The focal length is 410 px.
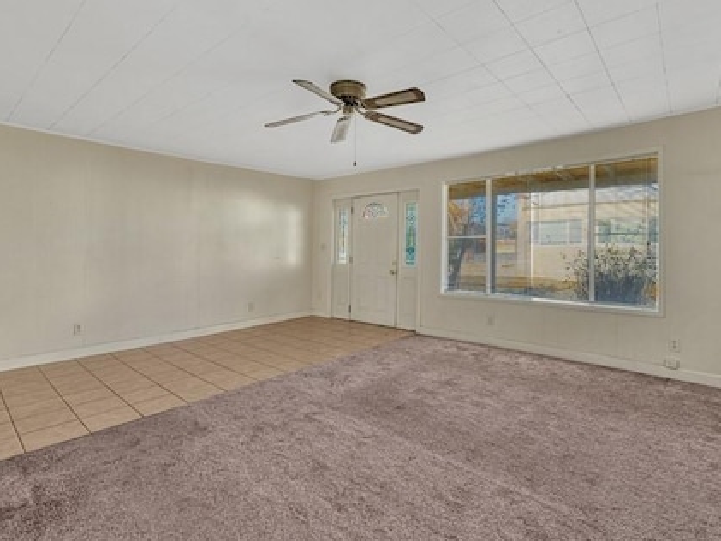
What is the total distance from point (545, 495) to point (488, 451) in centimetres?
49

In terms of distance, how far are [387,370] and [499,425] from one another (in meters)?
1.51

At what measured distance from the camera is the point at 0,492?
227 cm

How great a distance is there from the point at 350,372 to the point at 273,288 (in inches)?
123

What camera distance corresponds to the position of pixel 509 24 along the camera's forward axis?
7.34 ft

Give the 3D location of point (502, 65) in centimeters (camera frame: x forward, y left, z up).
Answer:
(274, -99, 142)

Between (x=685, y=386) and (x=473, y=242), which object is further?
(x=473, y=242)

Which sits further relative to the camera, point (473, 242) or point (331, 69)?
point (473, 242)

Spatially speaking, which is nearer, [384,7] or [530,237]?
[384,7]

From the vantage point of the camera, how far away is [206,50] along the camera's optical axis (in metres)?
2.62

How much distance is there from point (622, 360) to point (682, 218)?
1.54 metres

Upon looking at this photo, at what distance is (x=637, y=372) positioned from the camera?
4095 mm

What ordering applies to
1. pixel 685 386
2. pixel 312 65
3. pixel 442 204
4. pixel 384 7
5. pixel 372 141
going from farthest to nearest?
pixel 442 204 → pixel 372 141 → pixel 685 386 → pixel 312 65 → pixel 384 7

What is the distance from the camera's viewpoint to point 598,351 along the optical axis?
4381 mm

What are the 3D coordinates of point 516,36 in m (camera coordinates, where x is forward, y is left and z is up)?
(2.36, -0.94, 1.41)

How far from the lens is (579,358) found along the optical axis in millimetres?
4514

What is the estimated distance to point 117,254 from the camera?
519 cm

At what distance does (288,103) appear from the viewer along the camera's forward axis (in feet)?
11.6

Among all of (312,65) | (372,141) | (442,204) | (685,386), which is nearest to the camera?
(312,65)

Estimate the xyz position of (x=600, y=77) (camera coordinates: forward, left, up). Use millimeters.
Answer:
(2921, -1801, 1446)

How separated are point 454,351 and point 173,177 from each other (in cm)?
433

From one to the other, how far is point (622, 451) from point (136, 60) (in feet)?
13.4

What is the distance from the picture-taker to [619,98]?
11.0ft
